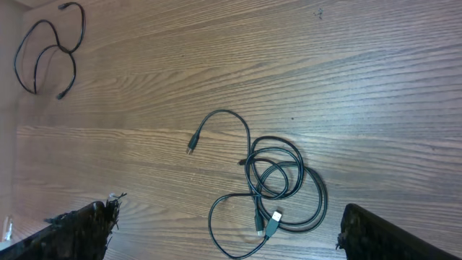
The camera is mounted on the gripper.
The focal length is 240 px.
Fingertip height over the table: 295 mm
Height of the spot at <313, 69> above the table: 0 mm
